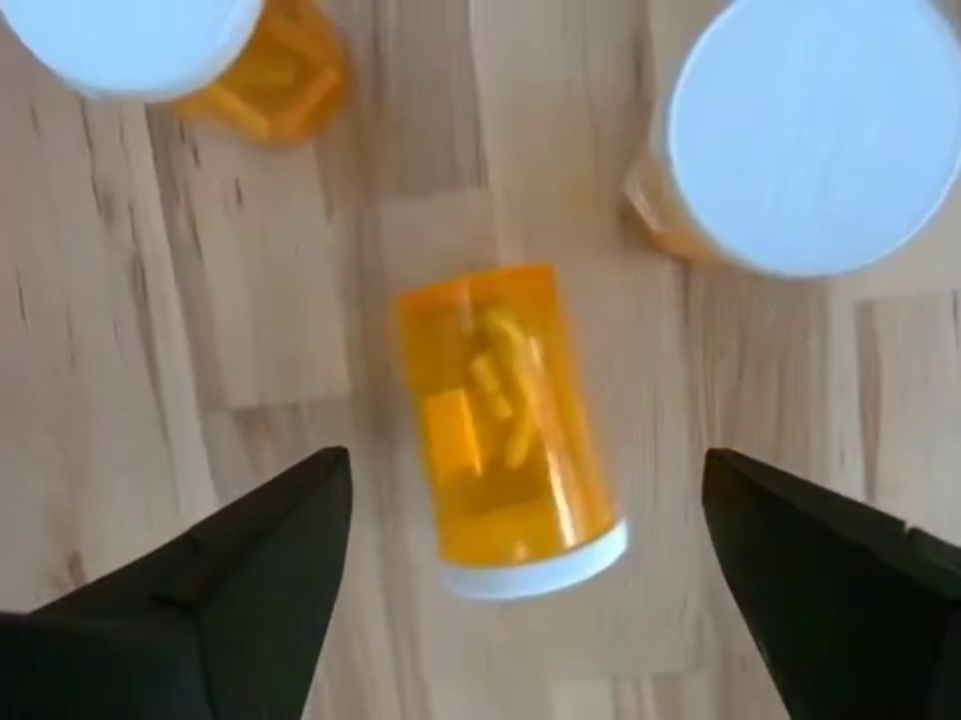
Reading the image from its top edge downward, does the orange pill bottle near (533,531) come after the round white cap near (821,107)?
Yes
To slide the round white cap near (821,107) away from the centre of the photo, which side of it should you push on, left or right?
Left
A vertical partition drawn in the image halfway between the orange pill bottle near (533,531) and the round white cap near (821,107) splits the picture in two. Which part holds the round white cap near (821,107): right or left?
Right
